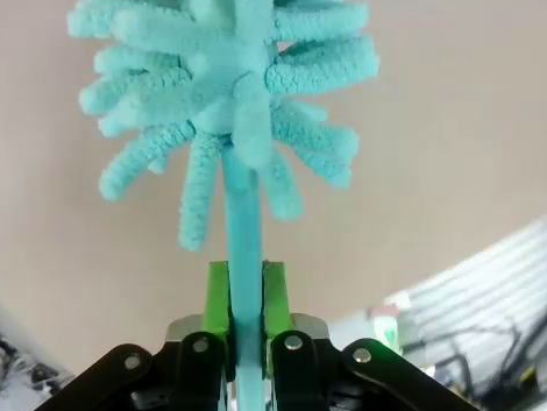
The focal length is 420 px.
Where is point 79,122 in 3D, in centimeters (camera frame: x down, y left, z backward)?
(-5.1, 12.1, -24.2)

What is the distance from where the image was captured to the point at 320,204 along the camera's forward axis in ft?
0.941

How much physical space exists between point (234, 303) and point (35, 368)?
202.8 cm

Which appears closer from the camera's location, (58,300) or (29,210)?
(29,210)

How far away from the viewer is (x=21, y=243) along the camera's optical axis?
281mm

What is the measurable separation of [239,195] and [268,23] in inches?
1.76

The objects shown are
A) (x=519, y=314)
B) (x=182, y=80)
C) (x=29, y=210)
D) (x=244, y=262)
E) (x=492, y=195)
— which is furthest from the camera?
(x=519, y=314)

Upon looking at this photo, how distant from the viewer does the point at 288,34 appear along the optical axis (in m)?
0.089

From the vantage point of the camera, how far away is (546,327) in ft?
1.962

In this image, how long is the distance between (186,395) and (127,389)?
0.015 metres

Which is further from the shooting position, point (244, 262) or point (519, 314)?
point (519, 314)

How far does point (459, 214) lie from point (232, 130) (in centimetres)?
26.1

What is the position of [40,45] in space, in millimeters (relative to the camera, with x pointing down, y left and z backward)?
(-95, 140, -214)

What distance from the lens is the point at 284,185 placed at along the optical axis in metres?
0.105

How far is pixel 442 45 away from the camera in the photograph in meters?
0.240

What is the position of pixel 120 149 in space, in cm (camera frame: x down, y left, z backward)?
(-3.5, 9.7, -25.4)

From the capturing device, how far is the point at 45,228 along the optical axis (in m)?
0.277

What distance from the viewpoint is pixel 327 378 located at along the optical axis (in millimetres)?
100

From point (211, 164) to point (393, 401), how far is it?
2.84 inches

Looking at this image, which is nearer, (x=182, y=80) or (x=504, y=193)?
(x=182, y=80)

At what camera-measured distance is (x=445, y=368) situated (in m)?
0.607

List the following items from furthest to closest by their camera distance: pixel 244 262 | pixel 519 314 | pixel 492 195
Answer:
pixel 519 314
pixel 492 195
pixel 244 262

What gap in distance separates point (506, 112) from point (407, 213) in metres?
0.105
